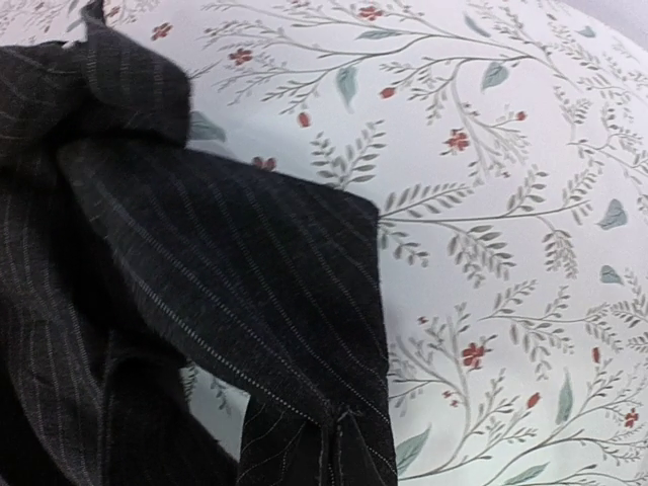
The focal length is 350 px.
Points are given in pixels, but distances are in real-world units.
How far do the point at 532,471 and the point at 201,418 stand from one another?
7.16 inches

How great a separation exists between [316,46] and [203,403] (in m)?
0.210

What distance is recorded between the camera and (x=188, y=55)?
0.620 ft

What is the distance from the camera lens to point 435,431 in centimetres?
14.7

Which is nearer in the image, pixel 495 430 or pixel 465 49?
pixel 495 430

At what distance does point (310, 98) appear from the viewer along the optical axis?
0.180 metres

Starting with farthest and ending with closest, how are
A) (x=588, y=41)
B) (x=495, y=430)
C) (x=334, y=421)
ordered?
(x=588, y=41), (x=495, y=430), (x=334, y=421)

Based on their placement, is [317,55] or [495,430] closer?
[495,430]

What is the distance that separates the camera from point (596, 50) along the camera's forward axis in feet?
0.629

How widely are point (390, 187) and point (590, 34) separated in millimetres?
244

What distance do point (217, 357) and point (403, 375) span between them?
96 millimetres

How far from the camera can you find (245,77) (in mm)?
184

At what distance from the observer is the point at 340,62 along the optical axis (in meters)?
0.185

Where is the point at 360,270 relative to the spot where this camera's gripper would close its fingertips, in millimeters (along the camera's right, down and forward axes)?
(14, -40, 52)

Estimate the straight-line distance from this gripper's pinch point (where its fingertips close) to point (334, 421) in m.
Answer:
0.015

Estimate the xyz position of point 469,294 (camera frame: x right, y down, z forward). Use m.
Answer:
(0.071, 0.026, 0.159)

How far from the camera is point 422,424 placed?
0.484 ft

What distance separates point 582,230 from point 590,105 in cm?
9.8

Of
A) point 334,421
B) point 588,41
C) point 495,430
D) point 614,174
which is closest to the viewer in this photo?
point 334,421

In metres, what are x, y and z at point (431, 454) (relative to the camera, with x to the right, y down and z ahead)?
(0.053, 0.106, 0.144)

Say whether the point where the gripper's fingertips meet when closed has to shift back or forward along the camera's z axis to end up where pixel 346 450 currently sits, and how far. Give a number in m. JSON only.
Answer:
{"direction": "back", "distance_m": 0.026}

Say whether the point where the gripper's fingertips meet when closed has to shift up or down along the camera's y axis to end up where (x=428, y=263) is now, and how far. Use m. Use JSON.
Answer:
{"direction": "up", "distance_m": 0.041}

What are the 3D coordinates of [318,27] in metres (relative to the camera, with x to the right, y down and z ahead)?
(-0.005, -0.135, 0.191)

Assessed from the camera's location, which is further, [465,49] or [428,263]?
[465,49]

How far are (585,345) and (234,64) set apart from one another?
0.266 m

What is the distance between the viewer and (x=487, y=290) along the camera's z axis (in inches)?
6.27

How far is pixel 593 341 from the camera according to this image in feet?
0.498
